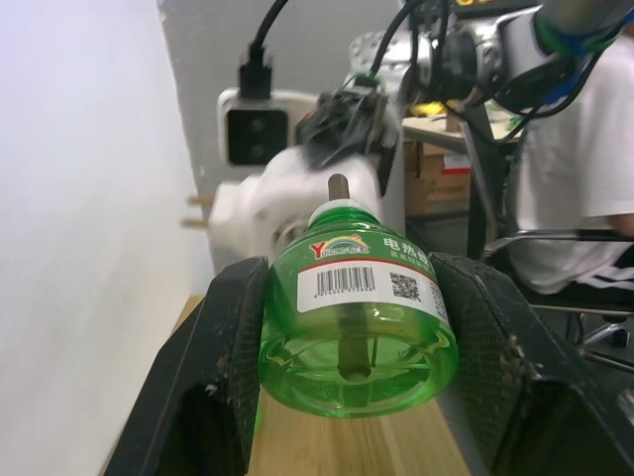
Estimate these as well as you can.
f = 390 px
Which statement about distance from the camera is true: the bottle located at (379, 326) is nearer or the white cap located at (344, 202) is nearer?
The bottle is nearer
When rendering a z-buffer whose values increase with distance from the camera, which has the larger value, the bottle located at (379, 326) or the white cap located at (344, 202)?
The white cap
